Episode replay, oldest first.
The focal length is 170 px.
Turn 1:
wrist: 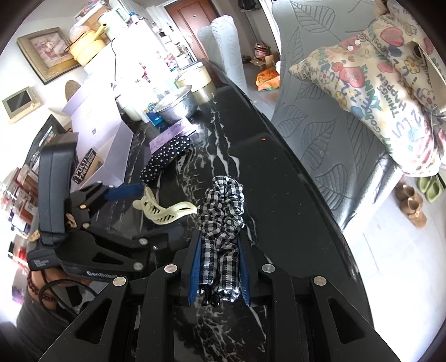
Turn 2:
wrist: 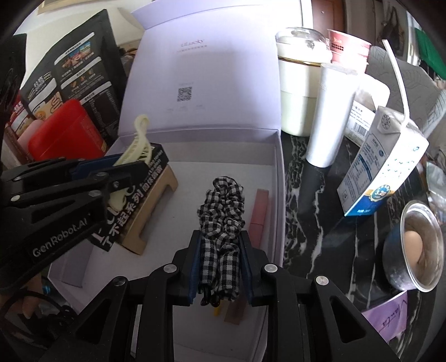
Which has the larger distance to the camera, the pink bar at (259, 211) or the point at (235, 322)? the pink bar at (259, 211)
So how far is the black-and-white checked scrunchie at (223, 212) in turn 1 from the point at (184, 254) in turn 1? ~47 millimetres
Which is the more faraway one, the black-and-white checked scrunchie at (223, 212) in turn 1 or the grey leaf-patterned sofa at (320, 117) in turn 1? the grey leaf-patterned sofa
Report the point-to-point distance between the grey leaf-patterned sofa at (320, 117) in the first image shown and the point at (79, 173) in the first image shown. ~586 millimetres
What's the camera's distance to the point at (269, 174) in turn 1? ~182 millimetres
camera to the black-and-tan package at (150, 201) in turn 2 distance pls ~167 millimetres
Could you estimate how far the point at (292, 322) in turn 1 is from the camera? ~43 millimetres
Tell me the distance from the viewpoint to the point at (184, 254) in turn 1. ~91 millimetres
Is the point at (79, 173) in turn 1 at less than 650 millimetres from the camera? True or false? true
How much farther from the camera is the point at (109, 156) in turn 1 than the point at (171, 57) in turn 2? 112 millimetres
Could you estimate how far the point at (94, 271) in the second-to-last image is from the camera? ~92 millimetres
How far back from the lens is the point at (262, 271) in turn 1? ~75 millimetres
